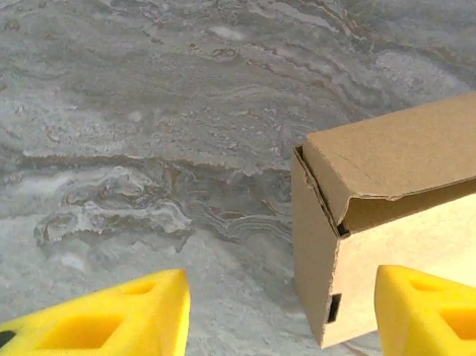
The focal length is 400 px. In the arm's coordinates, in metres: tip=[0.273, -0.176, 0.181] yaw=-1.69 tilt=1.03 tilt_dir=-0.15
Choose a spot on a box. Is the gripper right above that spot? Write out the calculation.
Box: at (466, 189)
Where the gripper would land: (267, 354)
Error right in the picture ~ 0.064 m
Error up in the picture ~ 0.037 m
Picture right, in the arm's axes = (cos(yaw), sin(yaw)) = (cos(-1.69), sin(-1.69)) = (-0.119, -0.993)
Picture up, in the arm's axes = (-sin(yaw), cos(yaw)) = (0.993, -0.119)
Move = error right * picture right + error up * picture up = 0.064 * (-0.119, -0.993) + 0.037 * (0.993, -0.119) = (0.029, -0.068) m
New position = tip + move = (0.273, -0.176) + (0.029, -0.068) = (0.302, -0.244) m
Length of the move = sqrt(0.029**2 + (-0.068)**2) = 0.074 m
Lined up (within 0.02 m)? 0.074 >= 0.02, so no
